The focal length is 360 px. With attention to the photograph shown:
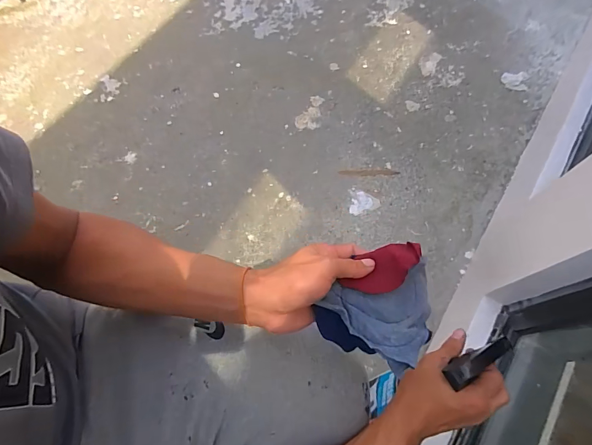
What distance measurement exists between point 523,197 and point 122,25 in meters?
1.211

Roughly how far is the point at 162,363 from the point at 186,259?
12.4cm

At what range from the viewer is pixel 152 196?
2.811 feet

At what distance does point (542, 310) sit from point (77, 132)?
1.093 m

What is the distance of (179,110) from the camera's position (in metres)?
0.956

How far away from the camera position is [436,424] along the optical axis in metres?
0.373

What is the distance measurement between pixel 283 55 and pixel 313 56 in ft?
0.285

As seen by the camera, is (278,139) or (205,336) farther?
(278,139)

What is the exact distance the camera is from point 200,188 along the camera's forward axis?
86.2cm

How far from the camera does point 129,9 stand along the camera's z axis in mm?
1120

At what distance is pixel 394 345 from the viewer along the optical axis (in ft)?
1.122

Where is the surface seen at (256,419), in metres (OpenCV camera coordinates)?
(-0.041, 0.202, 0.366)

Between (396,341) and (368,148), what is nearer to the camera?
(396,341)

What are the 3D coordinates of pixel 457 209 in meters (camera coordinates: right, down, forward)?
(0.373, -0.030, 0.827)

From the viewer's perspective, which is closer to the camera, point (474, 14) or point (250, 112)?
point (250, 112)

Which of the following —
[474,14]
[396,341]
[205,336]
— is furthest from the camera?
[474,14]

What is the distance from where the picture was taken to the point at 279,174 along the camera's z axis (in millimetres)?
876

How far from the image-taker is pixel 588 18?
41.03 inches

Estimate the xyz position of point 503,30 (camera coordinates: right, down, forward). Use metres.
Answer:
(0.598, -0.553, 1.029)

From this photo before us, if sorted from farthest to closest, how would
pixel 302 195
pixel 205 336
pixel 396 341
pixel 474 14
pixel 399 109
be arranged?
pixel 474 14, pixel 399 109, pixel 302 195, pixel 205 336, pixel 396 341

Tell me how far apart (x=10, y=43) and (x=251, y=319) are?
50.51 inches

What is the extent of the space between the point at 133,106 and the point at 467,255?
914 millimetres

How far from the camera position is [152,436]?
14.09 inches
